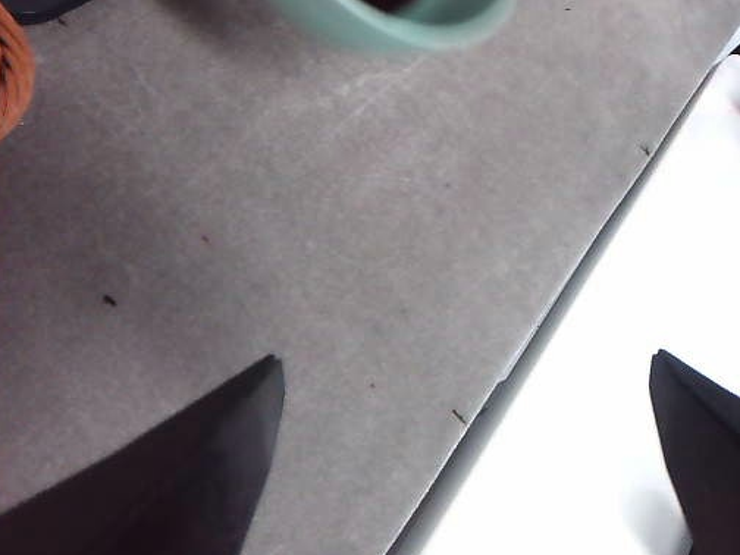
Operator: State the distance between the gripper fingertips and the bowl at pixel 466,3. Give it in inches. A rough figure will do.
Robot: 8 inches
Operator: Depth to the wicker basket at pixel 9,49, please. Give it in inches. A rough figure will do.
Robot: 8 inches
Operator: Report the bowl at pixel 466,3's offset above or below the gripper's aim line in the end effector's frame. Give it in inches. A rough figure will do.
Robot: up 2 inches
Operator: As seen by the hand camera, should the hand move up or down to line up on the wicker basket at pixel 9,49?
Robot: up
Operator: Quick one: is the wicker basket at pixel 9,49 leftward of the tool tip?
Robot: yes
